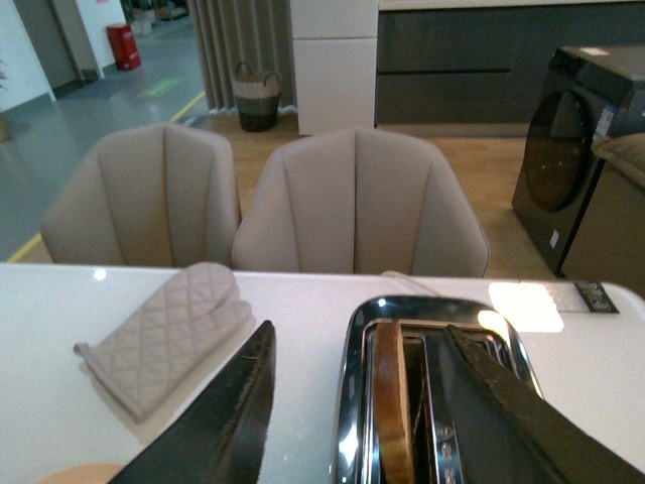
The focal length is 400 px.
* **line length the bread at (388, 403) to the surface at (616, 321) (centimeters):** 53.3
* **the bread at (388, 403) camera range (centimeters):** 26.5
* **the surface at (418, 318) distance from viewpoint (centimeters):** 36.4
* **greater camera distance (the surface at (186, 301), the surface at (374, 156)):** surface at (374, 156)
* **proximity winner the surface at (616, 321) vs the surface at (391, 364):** surface at (391, 364)
